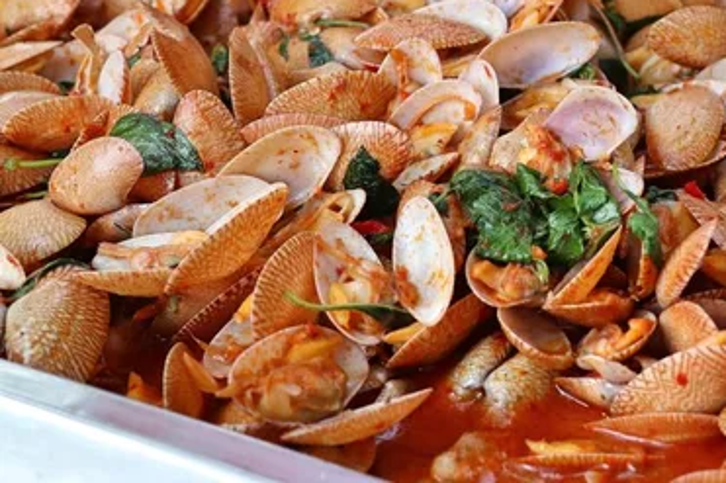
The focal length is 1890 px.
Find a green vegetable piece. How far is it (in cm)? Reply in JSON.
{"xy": [157, 143], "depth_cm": 65.3}
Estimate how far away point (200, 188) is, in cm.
63.0
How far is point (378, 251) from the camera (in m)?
0.625
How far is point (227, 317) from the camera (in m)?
0.611
